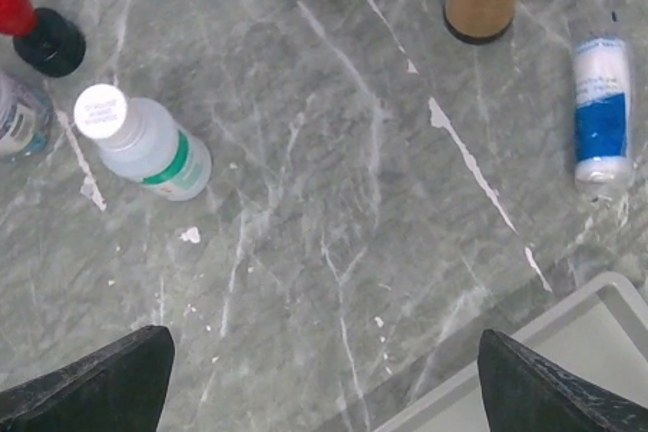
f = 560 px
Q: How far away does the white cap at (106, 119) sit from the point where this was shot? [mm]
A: 277 mm
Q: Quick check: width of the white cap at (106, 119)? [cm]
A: 2.8 cm
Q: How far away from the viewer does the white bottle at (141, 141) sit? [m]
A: 0.295 m
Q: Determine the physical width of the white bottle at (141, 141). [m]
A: 0.044 m
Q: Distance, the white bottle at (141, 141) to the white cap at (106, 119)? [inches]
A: 0.9 in
